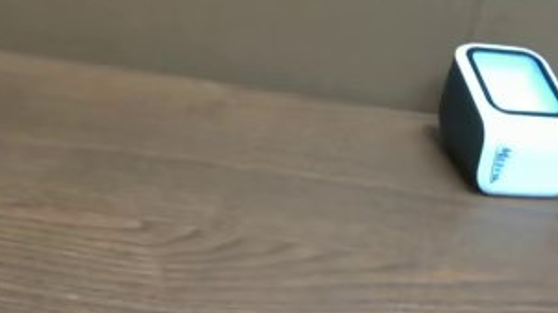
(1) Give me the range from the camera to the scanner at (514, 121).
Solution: Roughly 48.2 cm from the viewpoint.
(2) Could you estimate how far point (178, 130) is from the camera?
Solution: Approximately 51.6 cm.
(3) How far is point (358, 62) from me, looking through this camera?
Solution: 61.5 cm, roughly.
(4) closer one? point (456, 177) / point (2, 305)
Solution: Going with point (2, 305).
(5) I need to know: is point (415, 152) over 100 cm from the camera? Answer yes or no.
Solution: No
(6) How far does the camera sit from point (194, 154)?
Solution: Approximately 48.5 cm.
